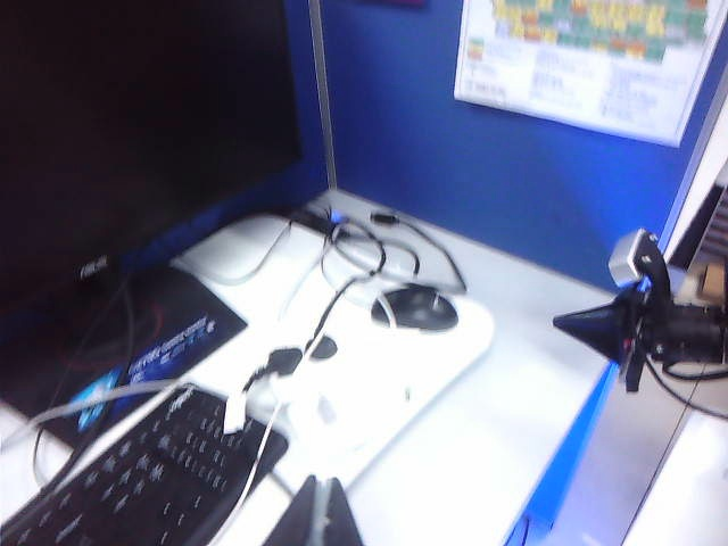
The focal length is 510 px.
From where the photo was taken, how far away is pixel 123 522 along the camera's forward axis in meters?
0.450

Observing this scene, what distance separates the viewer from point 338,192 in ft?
3.387

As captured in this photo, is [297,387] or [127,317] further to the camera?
[127,317]

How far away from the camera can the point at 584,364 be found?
2.187 feet

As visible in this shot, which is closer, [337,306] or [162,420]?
[162,420]

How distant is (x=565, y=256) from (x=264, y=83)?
1.609 ft

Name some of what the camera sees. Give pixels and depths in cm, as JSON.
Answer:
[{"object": "black keyboard", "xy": [137, 479], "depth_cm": 48.1}]

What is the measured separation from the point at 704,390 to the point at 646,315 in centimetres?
126.9

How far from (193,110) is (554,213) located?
50.1 cm

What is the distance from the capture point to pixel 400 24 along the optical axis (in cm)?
74.8

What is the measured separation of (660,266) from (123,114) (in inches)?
20.93

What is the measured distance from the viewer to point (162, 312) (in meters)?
0.678

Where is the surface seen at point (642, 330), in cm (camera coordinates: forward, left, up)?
(50.6, -26.2, -5.5)

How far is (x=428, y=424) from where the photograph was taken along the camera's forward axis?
0.605 meters

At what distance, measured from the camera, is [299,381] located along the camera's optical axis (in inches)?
21.76

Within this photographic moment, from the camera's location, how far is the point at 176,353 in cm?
62.0

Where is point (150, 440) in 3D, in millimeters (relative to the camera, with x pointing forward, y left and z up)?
(514, 221, -165)

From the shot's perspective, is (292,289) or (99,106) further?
(292,289)
